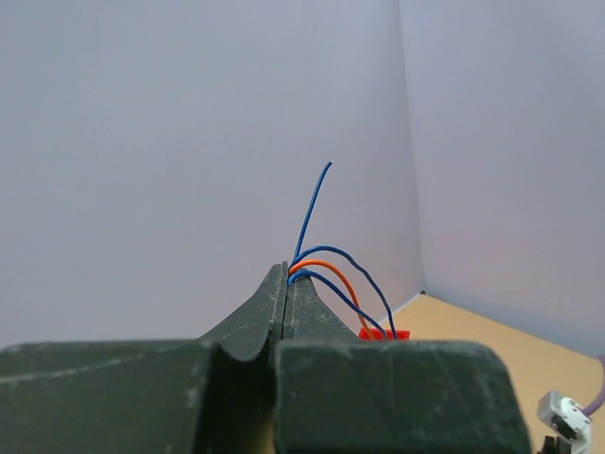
In this image, the depth of pixel (423, 287) is roughly 1150 mm.
The extra depth of pixel (372, 143) over pixel (145, 334) is 233 mm.
In camera coordinates, pixel (352, 369) has a depth of 33 mm.
Measured from the camera, pixel (476, 163) is 870 mm away.
The distance from the camera to pixel (489, 181) is 861 mm.
